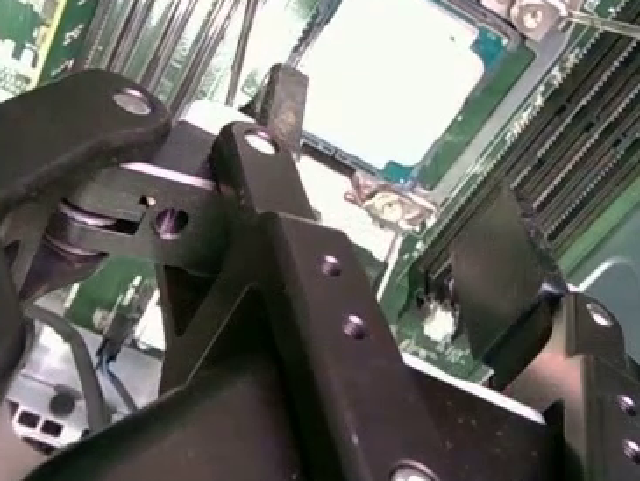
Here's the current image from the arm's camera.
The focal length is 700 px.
Query: What is the distance between the camera and point [535, 420]? Roughly is fine. Tell me briefly.
Result: Close to 9 centimetres.
Query: How far from point [409, 446] is point [535, 420]? Roughly is fine. Tell me briefly.
Result: Around 3 centimetres, point to point.
Query: Distance from point [432, 318] to point [514, 462]? Roughly is fine. Tell me briefly.
Result: 14 centimetres or so.
Query: depth check: point [179, 269] beyond point [379, 315]? True or false?
Result: True.
Query: Depth difference? point [537, 209] vs. point [514, 462]. Roughly is fine. Tell me briefly.
Result: Just about 13 centimetres.
Query: the depth at point [409, 446]? Roughly is fine. Tell me briefly.
Result: 7 centimetres.
Query: How far back from the lens is point [432, 318]? Roughly is fine. Tell me briefly.
Result: 23 centimetres from the camera.
Query: how far between point [537, 209] and point [179, 269]
Roughly is fine. Tell me briefly.
Result: Close to 14 centimetres.
